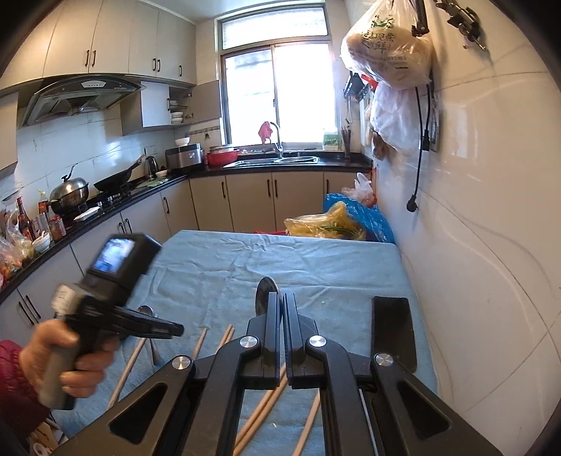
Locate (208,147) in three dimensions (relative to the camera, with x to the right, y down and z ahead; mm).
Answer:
(-722, -1000, 2037)

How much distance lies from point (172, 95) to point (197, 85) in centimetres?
29.2

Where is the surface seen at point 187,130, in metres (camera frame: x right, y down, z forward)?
(-0.969, -1.222, 1.979)

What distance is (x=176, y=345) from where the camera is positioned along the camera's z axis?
309 millimetres

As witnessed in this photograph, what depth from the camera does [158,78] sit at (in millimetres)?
1190

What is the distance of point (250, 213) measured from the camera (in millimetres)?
1683

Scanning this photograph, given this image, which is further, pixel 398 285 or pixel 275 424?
pixel 398 285

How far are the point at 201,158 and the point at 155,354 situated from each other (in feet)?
5.611

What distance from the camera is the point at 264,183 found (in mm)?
1535

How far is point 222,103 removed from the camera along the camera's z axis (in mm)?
1832

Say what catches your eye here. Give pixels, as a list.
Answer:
- shiny metal spoon [265, 293]
- bright window [277, 95]
- hanging plastic bag [386, 42]

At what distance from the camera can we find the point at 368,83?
619 mm

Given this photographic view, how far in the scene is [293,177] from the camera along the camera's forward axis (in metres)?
1.466

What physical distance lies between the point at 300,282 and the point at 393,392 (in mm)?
403

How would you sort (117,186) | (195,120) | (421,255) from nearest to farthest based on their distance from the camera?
1. (421,255)
2. (117,186)
3. (195,120)

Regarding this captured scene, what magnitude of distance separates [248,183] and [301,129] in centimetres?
83.3

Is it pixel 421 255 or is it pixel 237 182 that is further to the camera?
pixel 237 182

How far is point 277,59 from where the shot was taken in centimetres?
153.9
